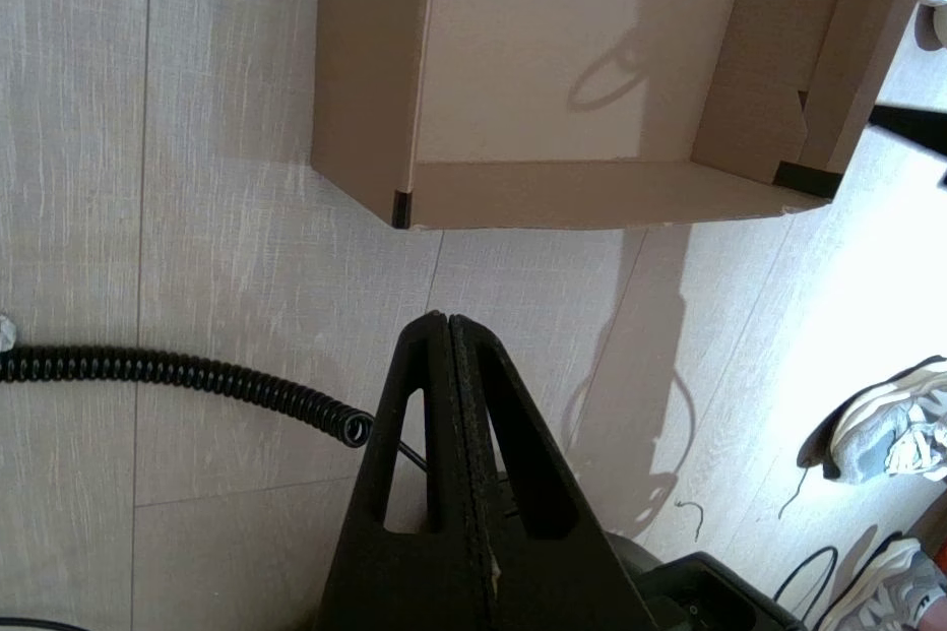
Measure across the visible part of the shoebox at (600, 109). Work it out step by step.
True size: about 33.9 cm
Edges: (314, 109), (870, 109)
Apparent size = 870 - 314 = 556 px
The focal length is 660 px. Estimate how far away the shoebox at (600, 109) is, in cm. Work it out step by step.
Depth = focal length * true size / apparent size = 660 * 33.9 / 556 = 40.2 cm
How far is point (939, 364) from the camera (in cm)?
89.7
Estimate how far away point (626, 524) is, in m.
0.744
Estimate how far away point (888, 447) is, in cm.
82.0
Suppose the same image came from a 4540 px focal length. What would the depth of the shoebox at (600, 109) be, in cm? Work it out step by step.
Depth = focal length * true size / apparent size = 4540 * 33.9 / 556 = 276.8 cm
